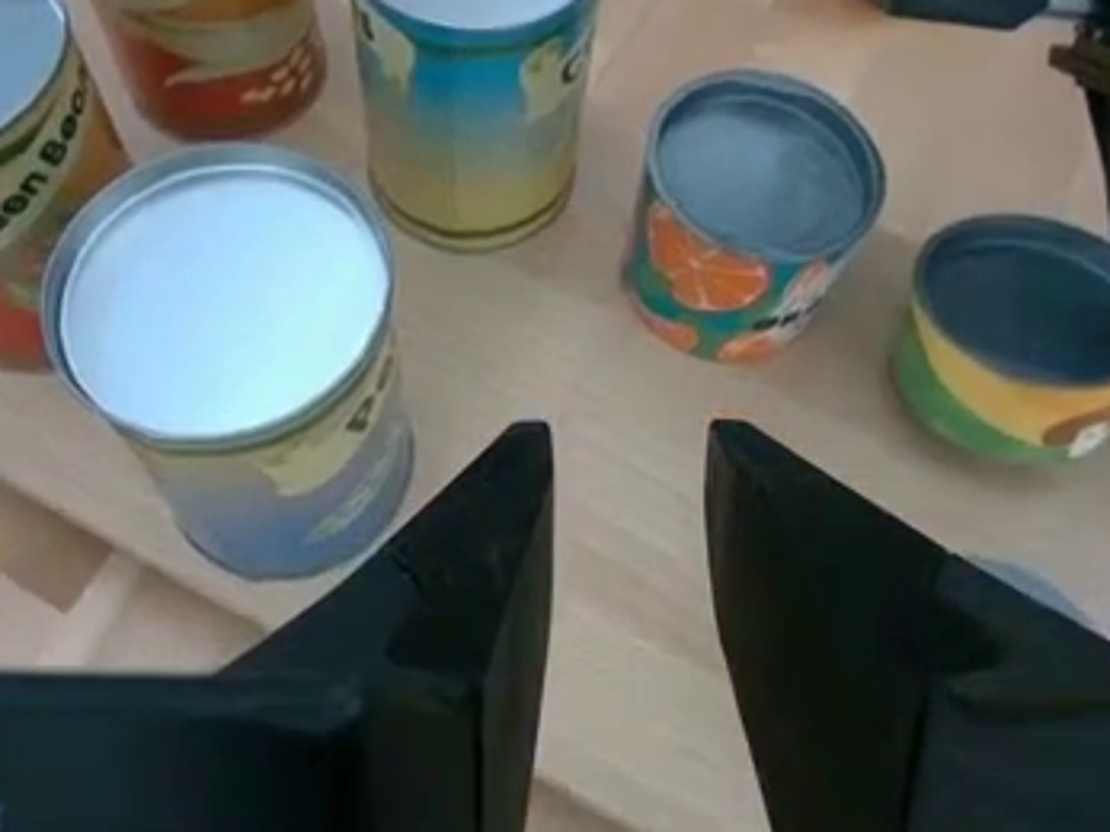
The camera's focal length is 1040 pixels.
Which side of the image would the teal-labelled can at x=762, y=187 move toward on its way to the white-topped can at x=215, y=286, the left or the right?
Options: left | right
left
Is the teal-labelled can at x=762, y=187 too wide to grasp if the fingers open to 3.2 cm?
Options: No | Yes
Yes
